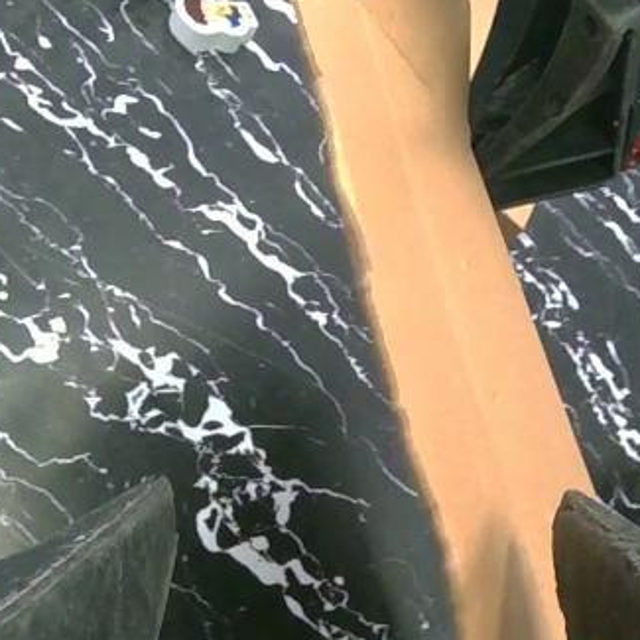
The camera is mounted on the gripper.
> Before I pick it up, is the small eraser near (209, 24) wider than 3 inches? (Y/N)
N.
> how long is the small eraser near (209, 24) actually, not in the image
Around 1.9 inches.
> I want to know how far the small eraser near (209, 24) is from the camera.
Around 17.3 inches.
